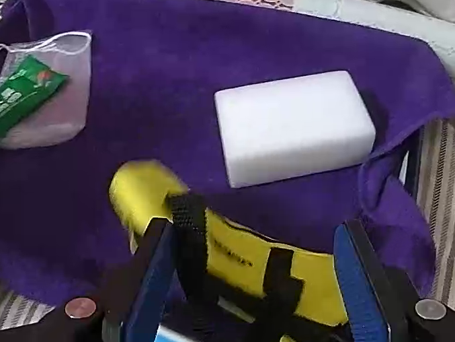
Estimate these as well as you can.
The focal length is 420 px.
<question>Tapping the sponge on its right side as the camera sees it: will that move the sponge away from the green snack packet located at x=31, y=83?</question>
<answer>no</answer>
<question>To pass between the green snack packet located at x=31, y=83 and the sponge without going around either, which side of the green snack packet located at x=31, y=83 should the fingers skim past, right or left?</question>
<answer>right</answer>
